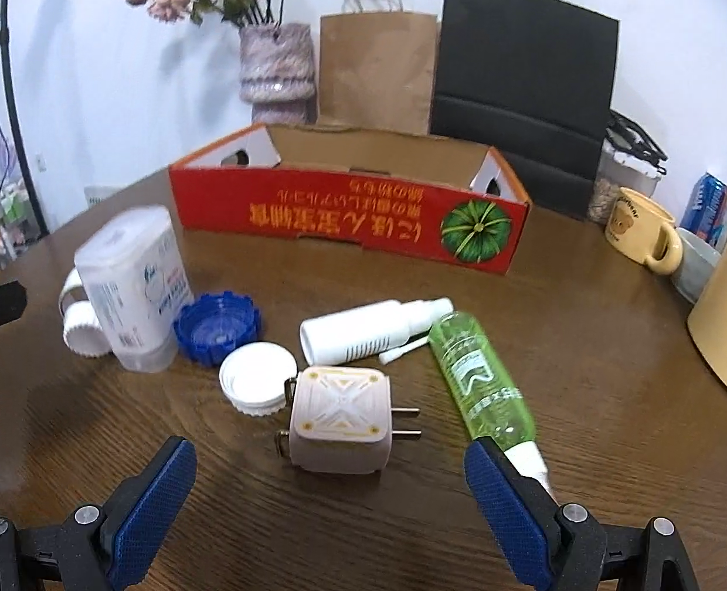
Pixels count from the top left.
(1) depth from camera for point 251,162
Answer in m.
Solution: Somewhere near 0.429 m.
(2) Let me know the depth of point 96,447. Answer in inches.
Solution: Maybe 5.5 in.
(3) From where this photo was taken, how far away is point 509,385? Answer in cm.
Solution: About 16.1 cm.
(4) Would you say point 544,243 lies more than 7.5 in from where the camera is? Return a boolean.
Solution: true
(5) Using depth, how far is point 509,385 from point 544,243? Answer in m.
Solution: My estimate is 0.269 m.
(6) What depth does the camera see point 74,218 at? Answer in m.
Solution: 0.378 m or so.
